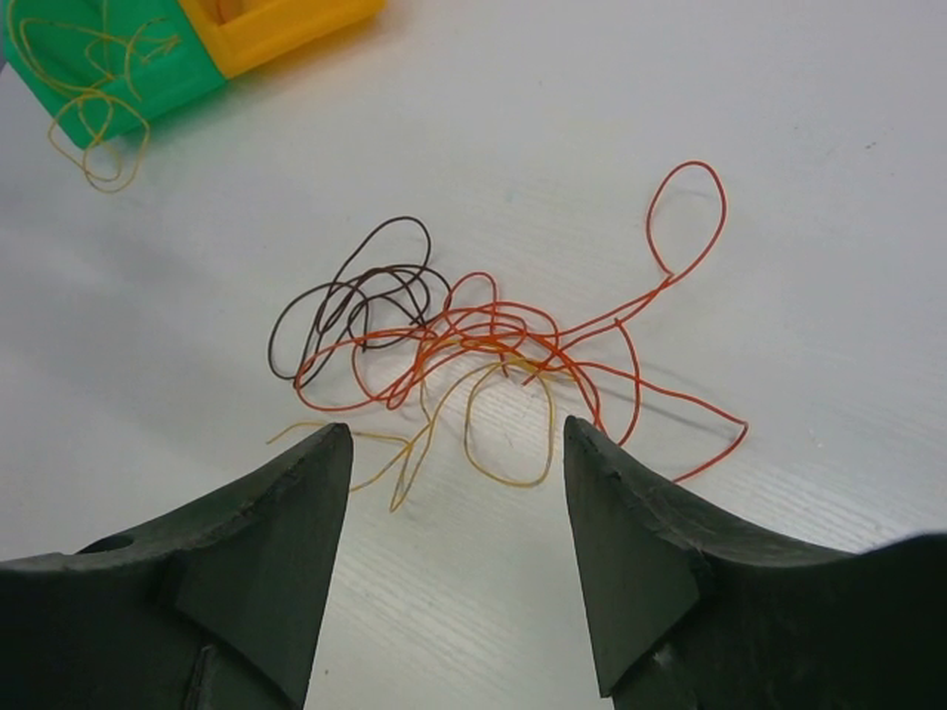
- By how much, and which way, is the adjoining orange bin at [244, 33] off to the side of the gripper? Roughly is fine.
- It comes to 0.14 metres left.
